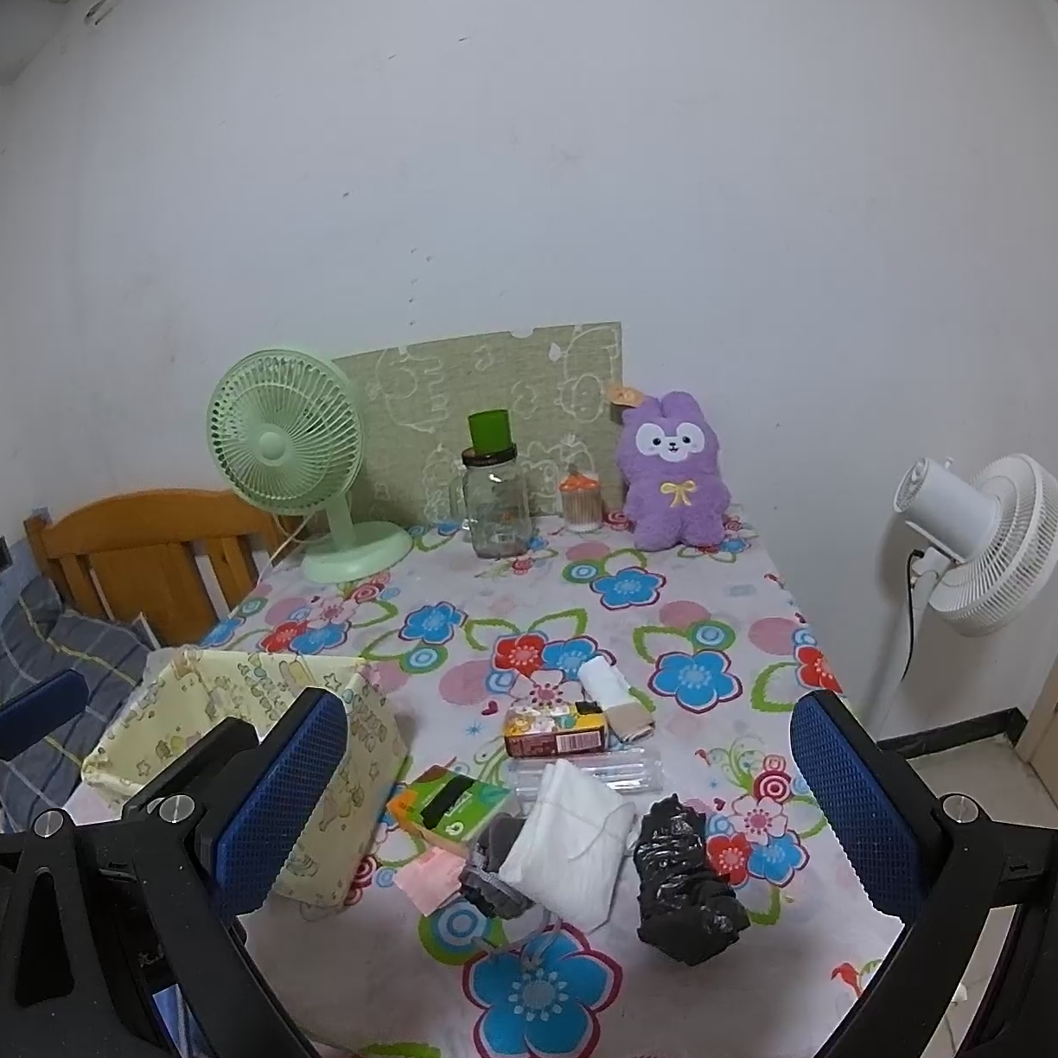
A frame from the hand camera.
<question>How broad is the purple plush rabbit?</question>
<answer>13.1cm</answer>
<question>The grey drawstring pouch @ [510, 871] from the crumpled black plastic bag @ [685, 886], distance?</question>
<answer>9.7cm</answer>
<question>Judging from the image, how far is the flowered cloth @ [659, 589] from the folded white cloth @ [568, 844]?</question>
<answer>36.2cm</answer>
